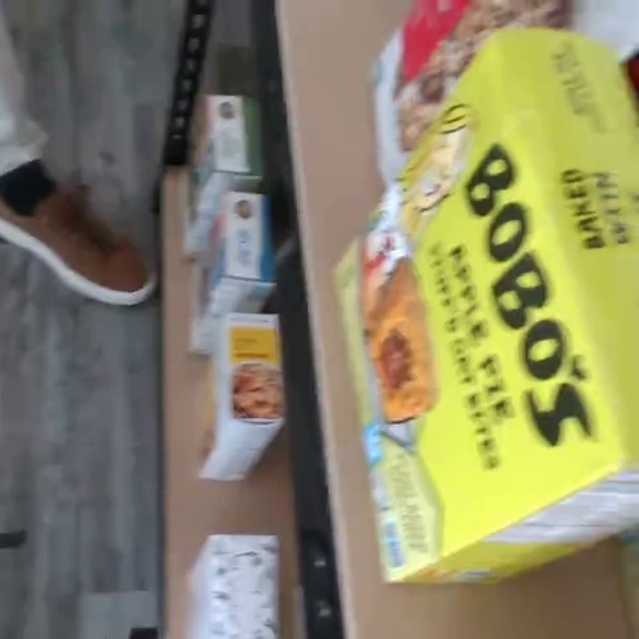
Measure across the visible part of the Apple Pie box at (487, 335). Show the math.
Real span: about 20.3 cm
Edge pixels: (487, 41), (487, 581)
Apparent span = 581 - 41 = 540 px
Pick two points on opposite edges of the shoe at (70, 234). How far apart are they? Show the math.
Real span: about 10.6 cm
Edge pixels: (48, 267), (88, 209)
Apparent span = sqrt((88 - 48)^2 + (267 - 209)^2) = 70 px
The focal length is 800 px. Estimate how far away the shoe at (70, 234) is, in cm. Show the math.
Distance from the camera = focal length * real span / apparent span = 800 * 10.6 / 70 = 121.1 cm
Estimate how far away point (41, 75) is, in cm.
141.7
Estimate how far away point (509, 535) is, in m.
0.27
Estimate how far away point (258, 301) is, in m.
0.96
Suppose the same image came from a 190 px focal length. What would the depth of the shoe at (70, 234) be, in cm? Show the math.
Distance from the camera = focal length * real span / apparent span = 190 * 10.6 / 70 = 28.8 cm
